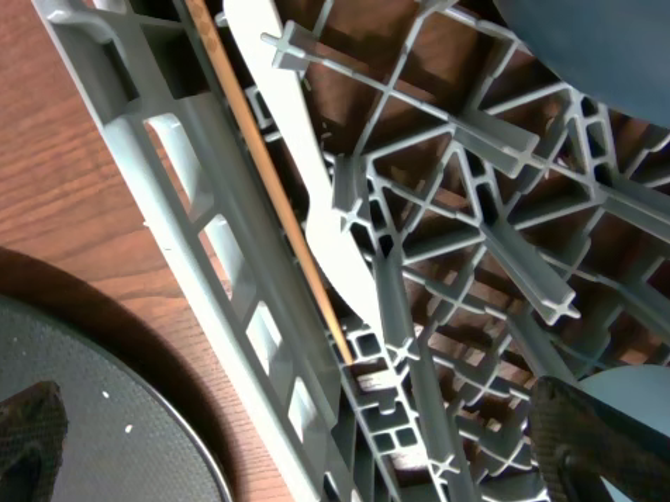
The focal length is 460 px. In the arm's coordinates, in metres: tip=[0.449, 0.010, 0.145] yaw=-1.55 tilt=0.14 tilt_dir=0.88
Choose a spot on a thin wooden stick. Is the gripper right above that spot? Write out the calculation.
Thin wooden stick: at (218, 49)
Where the gripper would land: (326, 237)
Offset right in the image ~ -0.048 m
Offset up in the image ~ 0.081 m
Image right, in the arm's axes = (cos(yaw), sin(yaw)) = (cos(-1.55), sin(-1.55)) = (0.021, -1.000)
Image up, in the arm's axes = (-sin(yaw), cos(yaw)) = (1.000, 0.021)
Move = offset right * image right + offset up * image up = -0.048 * (0.021, -1.000) + 0.081 * (1.000, 0.021) = (0.080, 0.050) m
Goal = tip + move = (0.449, 0.010) + (0.080, 0.050) = (0.529, 0.060) m
Length of the move = sqrt(0.080**2 + 0.050**2) = 0.094 m
Lined up (within 0.02 m)? 0.094 >= 0.02, so no
